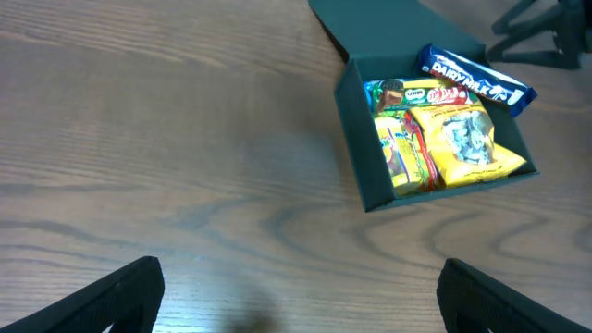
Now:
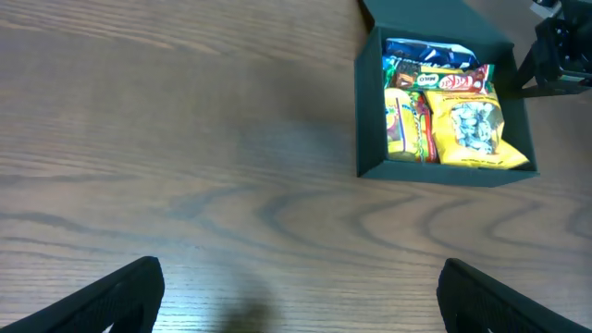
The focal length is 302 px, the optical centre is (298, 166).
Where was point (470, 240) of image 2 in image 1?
[476, 255]
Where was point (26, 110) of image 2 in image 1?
[40, 121]
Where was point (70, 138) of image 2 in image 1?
[82, 148]
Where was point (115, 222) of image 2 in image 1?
[123, 232]
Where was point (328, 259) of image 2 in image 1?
[333, 272]
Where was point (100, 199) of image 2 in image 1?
[109, 208]
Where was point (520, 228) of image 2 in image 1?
[527, 243]
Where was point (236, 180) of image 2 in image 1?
[242, 192]
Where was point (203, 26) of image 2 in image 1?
[213, 40]
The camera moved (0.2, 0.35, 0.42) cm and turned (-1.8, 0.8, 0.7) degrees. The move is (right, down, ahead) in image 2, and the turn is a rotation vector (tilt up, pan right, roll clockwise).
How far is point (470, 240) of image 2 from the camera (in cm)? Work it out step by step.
Match in image 1: (476, 255)
Lens distortion: small
Corrected for the turn = (476, 255) rotated by (1.8, -0.8, -0.7) degrees = (470, 242)
Shift in y = 242 − 240 = 2 px, too small to triangulate
Depth ≈ 40.1 cm
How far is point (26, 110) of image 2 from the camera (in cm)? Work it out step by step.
Match in image 1: (40, 121)
Lens distortion: small
Corrected for the turn = (40, 121) rotated by (1.8, -0.8, -0.7) degrees = (31, 114)
Shift in x = 31 − 26 = 5 px, too small to triangulate
Depth ≈ 35.3 cm
